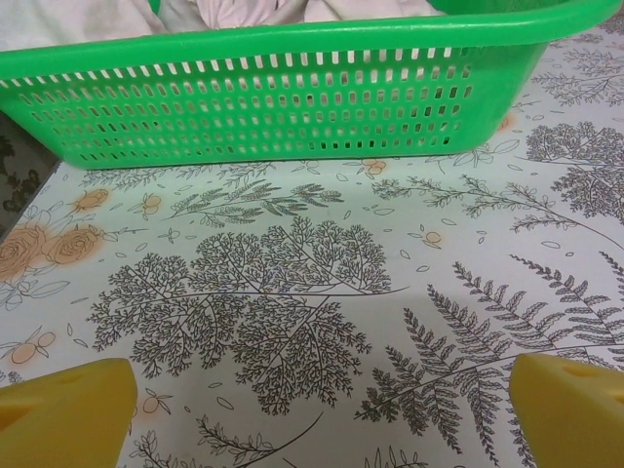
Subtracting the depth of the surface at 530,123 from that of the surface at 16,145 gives 0.070 m.
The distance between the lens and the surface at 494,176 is 0.228 m.
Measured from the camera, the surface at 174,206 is 0.242 m away.
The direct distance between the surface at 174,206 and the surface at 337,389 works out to 0.154 m.
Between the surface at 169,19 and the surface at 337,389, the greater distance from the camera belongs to the surface at 169,19.
